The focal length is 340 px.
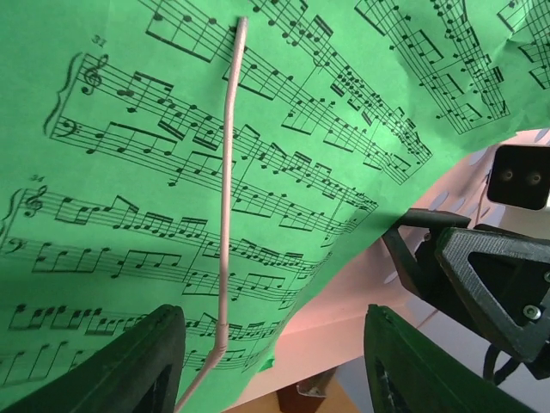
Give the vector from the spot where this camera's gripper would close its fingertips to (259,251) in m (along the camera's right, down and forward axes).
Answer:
(-0.006, -0.014, 0.042)

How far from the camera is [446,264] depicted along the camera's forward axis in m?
0.168

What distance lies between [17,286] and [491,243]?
199 mm

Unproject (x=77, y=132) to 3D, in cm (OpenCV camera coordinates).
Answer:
(-4.8, -1.8, 8.2)

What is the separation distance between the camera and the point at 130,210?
0.100m

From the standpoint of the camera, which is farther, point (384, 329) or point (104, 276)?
point (104, 276)

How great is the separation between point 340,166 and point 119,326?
10.3cm

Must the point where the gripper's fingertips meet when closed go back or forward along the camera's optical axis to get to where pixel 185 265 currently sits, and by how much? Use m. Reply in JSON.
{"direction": "forward", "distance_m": 0.025}

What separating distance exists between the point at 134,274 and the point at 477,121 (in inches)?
6.61

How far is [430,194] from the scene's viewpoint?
9.56 inches

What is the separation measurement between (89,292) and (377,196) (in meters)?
0.130

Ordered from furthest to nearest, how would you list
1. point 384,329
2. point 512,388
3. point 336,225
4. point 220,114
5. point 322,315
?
point 512,388
point 322,315
point 336,225
point 220,114
point 384,329

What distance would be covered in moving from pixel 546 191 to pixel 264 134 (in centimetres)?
20.3

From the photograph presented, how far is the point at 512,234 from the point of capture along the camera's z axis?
0.195m

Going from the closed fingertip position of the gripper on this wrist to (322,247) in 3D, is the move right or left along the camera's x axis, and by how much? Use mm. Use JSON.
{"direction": "right", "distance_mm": 23}

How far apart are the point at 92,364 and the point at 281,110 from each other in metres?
0.086

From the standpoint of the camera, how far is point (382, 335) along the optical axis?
0.255ft

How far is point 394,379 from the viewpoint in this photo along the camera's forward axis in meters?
0.073

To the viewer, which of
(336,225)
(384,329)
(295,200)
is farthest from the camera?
(336,225)

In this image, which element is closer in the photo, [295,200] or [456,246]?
[295,200]

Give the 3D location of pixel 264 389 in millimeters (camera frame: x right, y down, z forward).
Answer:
(-5, 122, 220)

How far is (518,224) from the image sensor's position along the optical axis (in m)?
0.238

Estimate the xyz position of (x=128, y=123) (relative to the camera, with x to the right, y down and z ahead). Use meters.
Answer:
(-0.038, -0.021, 0.087)

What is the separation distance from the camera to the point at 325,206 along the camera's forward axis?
0.475 feet

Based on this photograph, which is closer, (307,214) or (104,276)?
(104,276)

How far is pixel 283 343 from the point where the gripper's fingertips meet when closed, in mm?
182

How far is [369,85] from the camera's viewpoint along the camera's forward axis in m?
0.125
